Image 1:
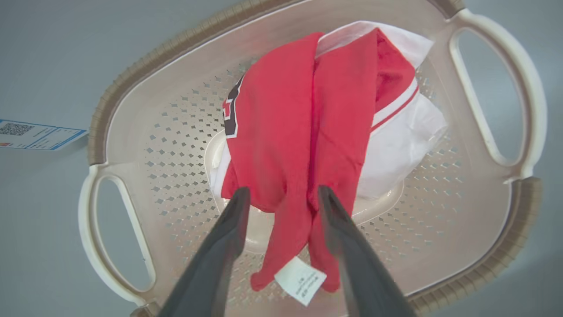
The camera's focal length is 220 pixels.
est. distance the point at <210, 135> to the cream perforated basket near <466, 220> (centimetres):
24.7
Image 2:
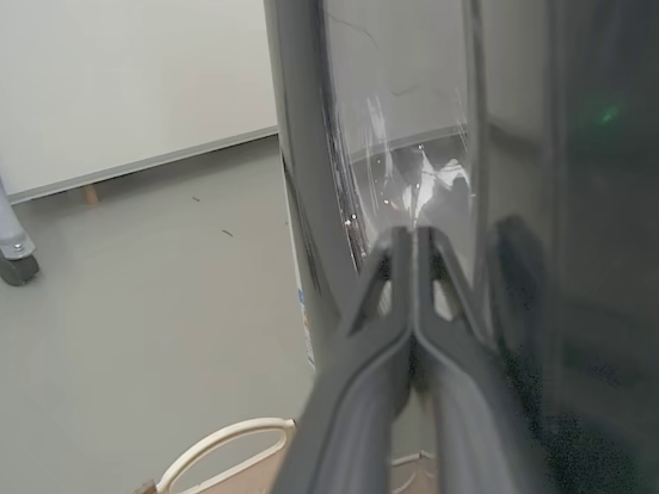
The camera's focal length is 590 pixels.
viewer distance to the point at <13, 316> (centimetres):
83.2
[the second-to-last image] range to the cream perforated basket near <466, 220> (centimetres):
15.4
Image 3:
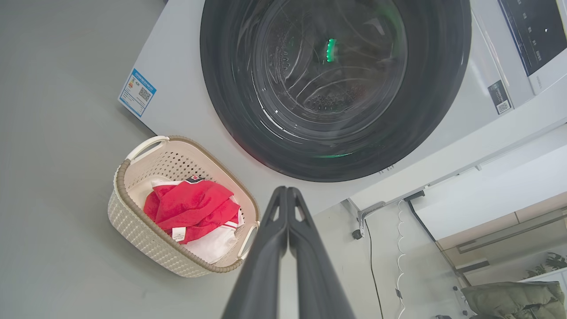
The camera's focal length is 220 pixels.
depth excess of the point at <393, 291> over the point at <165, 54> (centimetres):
74.8
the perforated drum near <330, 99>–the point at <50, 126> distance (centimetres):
56.6
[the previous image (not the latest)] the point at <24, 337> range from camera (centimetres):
79.6
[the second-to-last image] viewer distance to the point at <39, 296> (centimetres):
86.7
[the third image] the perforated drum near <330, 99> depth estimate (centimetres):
45.3
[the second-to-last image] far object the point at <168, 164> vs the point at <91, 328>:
point at <168, 164>
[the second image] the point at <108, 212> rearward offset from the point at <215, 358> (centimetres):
32.6
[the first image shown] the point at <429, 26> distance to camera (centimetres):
16.4
